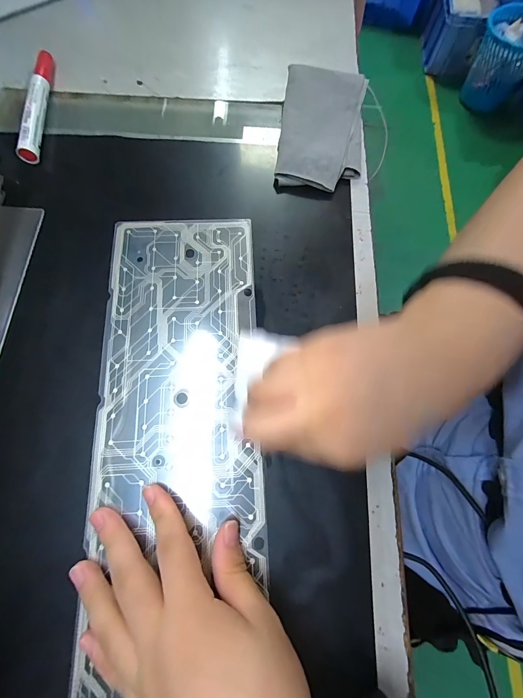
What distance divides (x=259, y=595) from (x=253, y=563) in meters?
0.026

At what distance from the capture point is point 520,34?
4.435 ft

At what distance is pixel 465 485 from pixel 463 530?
5.8 centimetres

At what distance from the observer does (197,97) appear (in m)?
0.319

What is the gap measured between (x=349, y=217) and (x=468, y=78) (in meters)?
1.999

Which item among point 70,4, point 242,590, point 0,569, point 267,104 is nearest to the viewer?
point 242,590

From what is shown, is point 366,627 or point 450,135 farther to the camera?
point 450,135

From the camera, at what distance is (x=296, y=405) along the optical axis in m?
0.162

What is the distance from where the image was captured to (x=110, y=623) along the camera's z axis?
0.545 feet

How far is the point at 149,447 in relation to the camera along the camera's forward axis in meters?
0.215

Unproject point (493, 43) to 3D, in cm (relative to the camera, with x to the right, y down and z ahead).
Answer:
(108.6, -142.4, 138.0)

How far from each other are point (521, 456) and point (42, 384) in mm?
474

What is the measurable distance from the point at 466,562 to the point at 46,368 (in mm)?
514

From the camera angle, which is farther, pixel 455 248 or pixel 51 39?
pixel 51 39

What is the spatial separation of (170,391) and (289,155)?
24.1 cm

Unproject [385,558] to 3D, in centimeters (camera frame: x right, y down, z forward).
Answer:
(8.4, 14.1, 19.9)

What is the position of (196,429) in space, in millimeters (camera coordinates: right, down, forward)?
(-48, 60, 219)

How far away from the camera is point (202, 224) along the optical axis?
270 millimetres

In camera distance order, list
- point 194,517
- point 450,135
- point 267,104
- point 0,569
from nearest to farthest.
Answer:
point 194,517 < point 0,569 < point 267,104 < point 450,135

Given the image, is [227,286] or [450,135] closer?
[227,286]

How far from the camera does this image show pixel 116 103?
0.314 metres

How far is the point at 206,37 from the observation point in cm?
34.7

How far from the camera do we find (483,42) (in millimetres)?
1379
